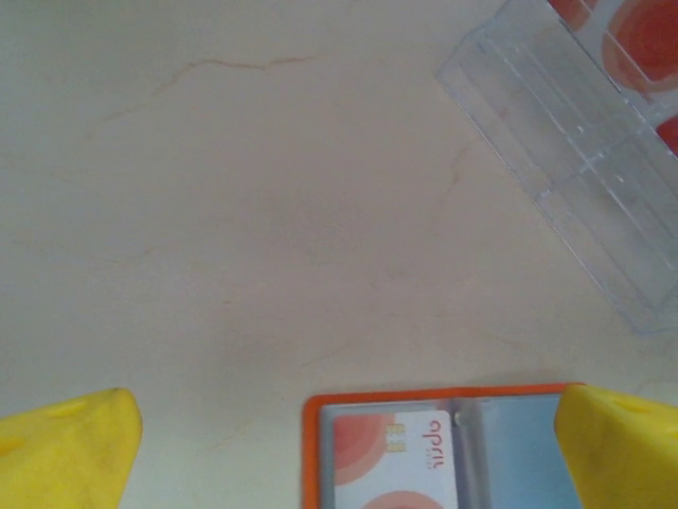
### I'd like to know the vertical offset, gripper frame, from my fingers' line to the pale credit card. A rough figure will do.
9 centimetres down

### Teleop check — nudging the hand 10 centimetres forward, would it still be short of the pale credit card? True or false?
False

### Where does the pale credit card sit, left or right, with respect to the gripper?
Right

